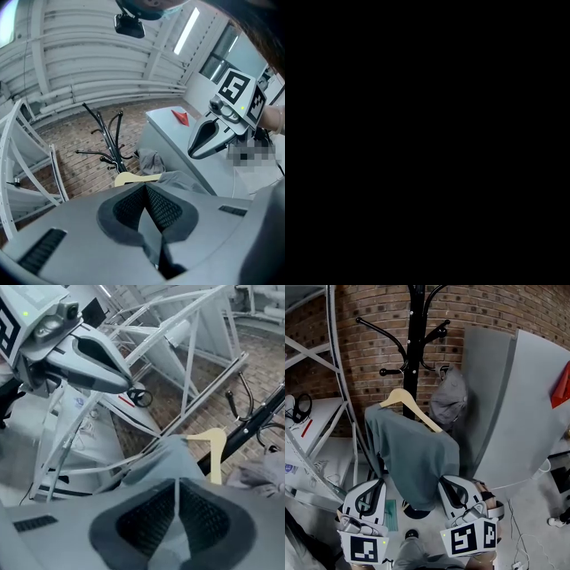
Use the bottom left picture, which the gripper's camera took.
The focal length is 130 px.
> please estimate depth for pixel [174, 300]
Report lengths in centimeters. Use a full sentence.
The picture puts pixel [174, 300] at a depth of 73.7cm.
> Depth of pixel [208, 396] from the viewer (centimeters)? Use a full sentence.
Pixel [208, 396] has a depth from the camera of 89.8cm.
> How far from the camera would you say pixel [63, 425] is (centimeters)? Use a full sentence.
Measured from the camera, pixel [63, 425] is 92.4cm away.
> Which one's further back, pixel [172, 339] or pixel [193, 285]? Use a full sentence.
Between pixel [172, 339] and pixel [193, 285], the one lying at greater depth is pixel [193, 285].
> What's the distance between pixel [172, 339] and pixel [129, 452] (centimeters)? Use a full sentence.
Pixel [172, 339] and pixel [129, 452] sit about 104.4cm from each other.
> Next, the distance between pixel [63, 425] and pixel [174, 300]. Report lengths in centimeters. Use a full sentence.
Measured in 3D, the distance from pixel [63, 425] to pixel [174, 300] is 122.4cm.
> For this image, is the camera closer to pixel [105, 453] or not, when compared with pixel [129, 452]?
Yes.
